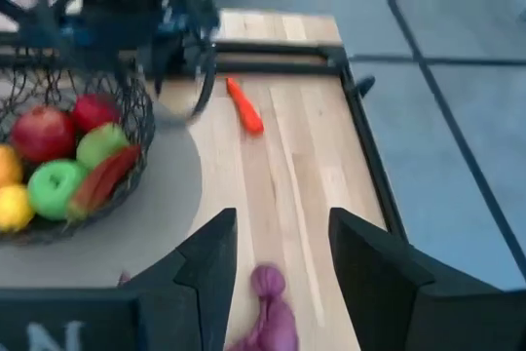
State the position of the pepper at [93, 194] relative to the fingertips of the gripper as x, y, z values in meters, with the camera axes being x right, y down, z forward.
(-0.208, 0.006, 0.286)
